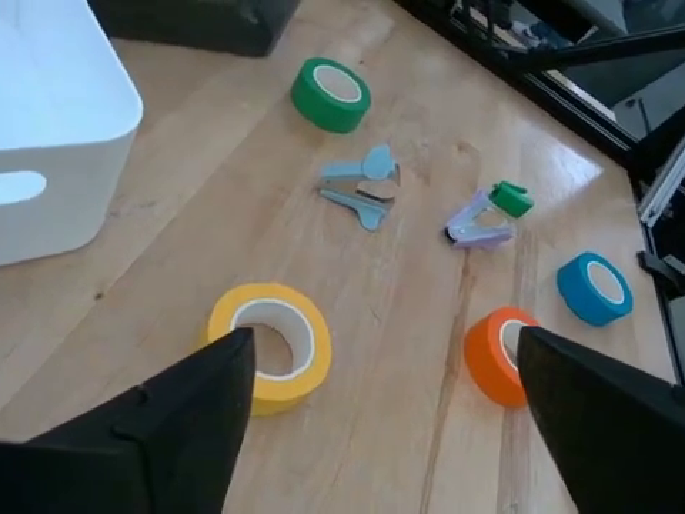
Is it correct to say that the green tape at (330, 93) sits farther from the camera than the yellow tape at (267, 304)?
Yes.

Should the photographer's focus distance for the green tape at (330, 93) be set farther or nearer compared with that for the yellow tape at (267, 304)?
Farther.

